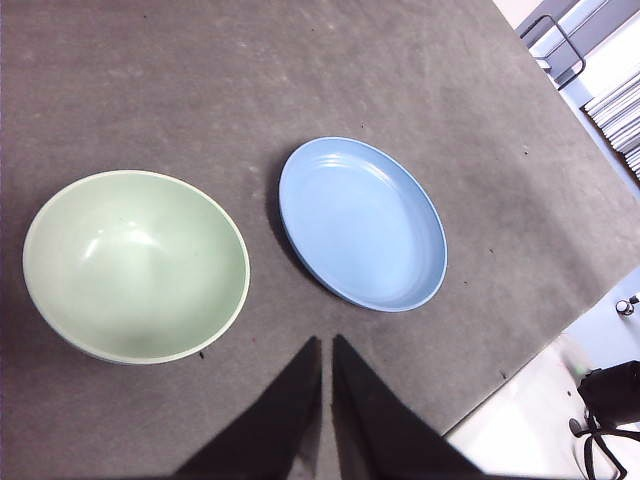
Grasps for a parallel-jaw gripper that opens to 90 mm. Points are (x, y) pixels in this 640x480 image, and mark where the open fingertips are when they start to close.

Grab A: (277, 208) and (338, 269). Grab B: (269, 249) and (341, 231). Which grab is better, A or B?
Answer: B

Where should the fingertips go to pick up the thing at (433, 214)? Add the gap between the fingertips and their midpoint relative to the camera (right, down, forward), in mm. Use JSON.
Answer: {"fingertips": [[268, 234], [344, 243]], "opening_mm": 82, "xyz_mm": [-19, -1, 432]}

